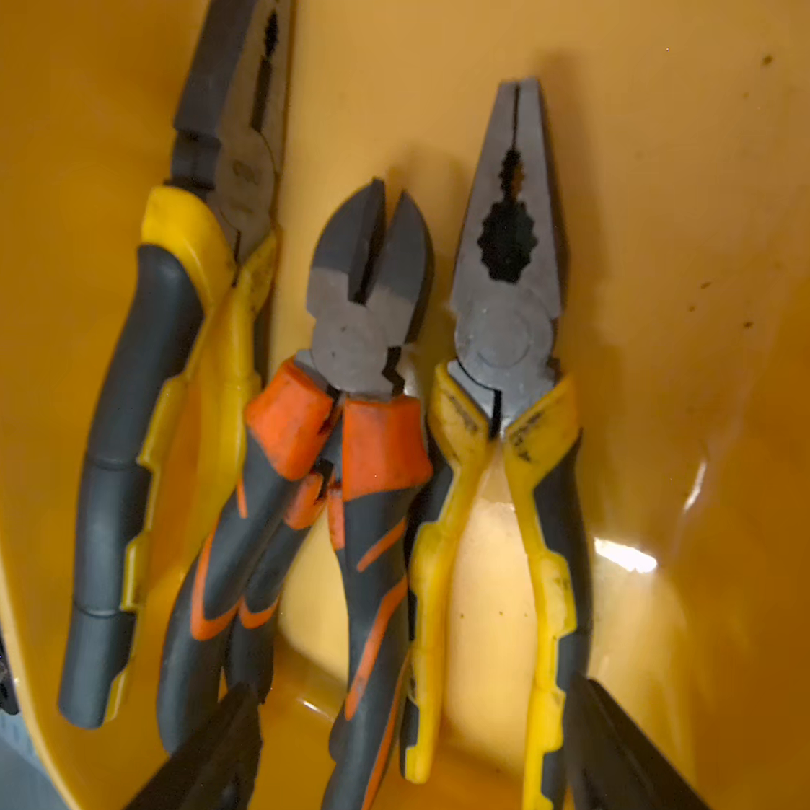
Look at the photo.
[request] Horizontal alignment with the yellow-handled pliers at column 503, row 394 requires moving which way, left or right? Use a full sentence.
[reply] For alignment with the yellow-handled pliers at column 503, row 394, the direction of travel is right.
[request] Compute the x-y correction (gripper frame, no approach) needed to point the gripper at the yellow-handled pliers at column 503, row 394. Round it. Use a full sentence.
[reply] It's 1 inch right and 2 inches up in the gripper's frame.
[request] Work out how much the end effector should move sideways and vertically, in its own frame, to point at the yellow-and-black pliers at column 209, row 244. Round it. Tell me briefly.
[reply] Move 2 inches left and 3 inches up.
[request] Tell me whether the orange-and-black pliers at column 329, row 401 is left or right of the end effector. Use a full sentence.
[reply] From the hand's current position, the orange-and-black pliers at column 329, row 401 are to the left.
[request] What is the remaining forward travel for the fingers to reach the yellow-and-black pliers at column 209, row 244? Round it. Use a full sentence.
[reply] Measured along the approach axis, the fingertips are short of the yellow-and-black pliers at column 209, row 244 by 2 inches.
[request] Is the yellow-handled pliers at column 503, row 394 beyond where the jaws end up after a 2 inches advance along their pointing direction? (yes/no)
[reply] no
